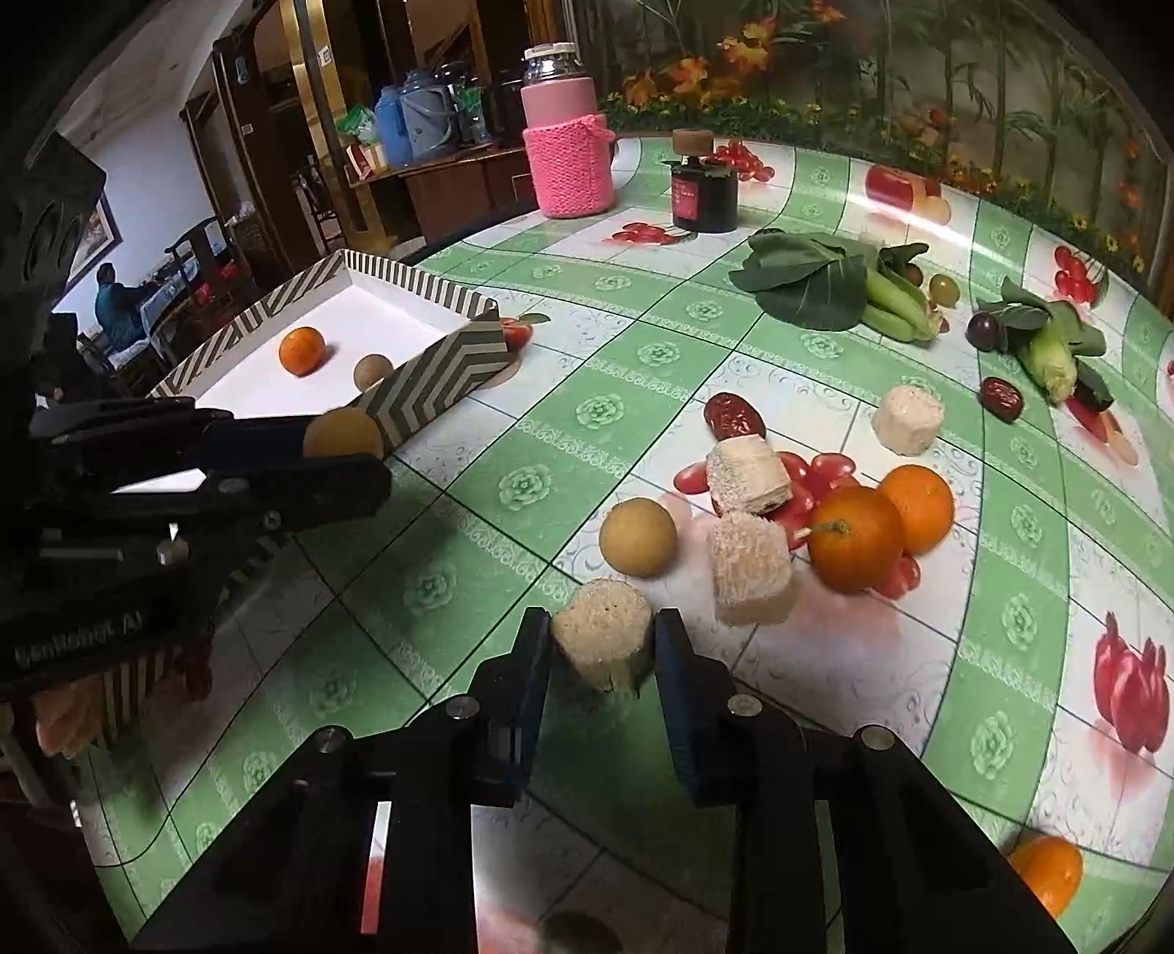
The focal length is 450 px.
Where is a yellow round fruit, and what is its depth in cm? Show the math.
Pixel: (637, 536)
Edges: (598, 538), (680, 538)
Apparent size = 680 − 598 = 82 px
Physical size ≈ 2.4 cm
Depth = focal length × physical size ÷ apparent size = 450 × 2.4 ÷ 82 = 13.2 cm
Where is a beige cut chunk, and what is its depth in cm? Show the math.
Pixel: (599, 637)
Edges: (595, 689), (607, 578)
Apparent size = √((607 − 595)² + (689 − 578)²) = 112 px
Physical size ≈ 3.0 cm
Depth = focal length × physical size ÷ apparent size = 450 × 3.0 ÷ 112 = 12.1 cm
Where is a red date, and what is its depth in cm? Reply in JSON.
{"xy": [734, 415], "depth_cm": 15.8}
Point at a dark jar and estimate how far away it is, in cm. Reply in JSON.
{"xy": [703, 190], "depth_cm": 28.7}
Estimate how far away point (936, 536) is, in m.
0.12
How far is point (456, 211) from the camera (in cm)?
122.5
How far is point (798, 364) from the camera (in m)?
0.20
